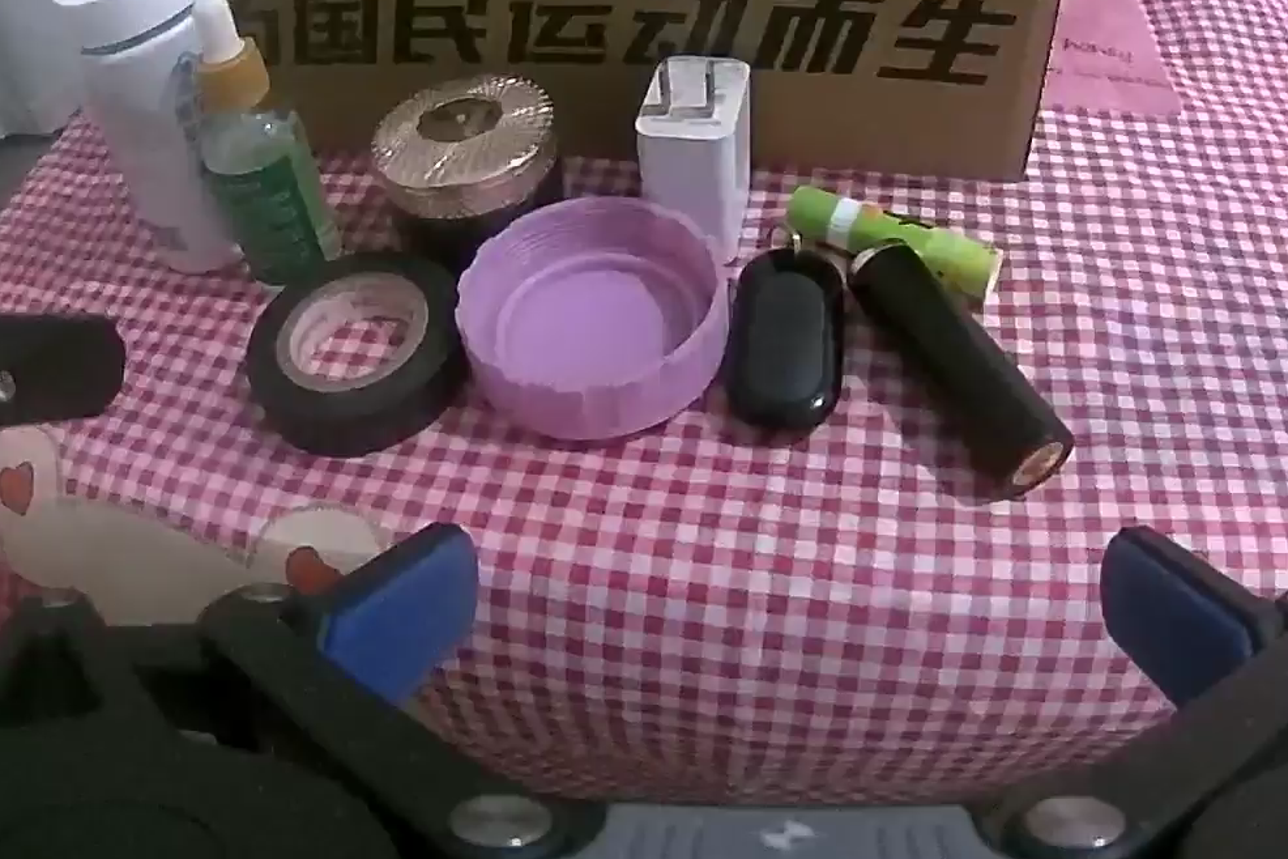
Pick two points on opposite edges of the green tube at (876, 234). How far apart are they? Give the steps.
Actual span ≈ 6.6 cm
Opposite edges: (789, 202), (996, 279)
Span in the image = √((996 - 789)² + (279 - 202)²) = 221 px
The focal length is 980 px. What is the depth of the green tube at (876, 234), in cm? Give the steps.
Depth = focal length · actual span / span in the image = 980 · 6.6 / 221 = 29.3 cm
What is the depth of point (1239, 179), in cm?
33.4
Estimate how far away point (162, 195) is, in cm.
25.8
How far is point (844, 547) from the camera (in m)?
0.224
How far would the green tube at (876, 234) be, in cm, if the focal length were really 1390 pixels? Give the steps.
Depth = focal length · actual span / span in the image = 1390 · 6.6 / 221 = 41.5 cm
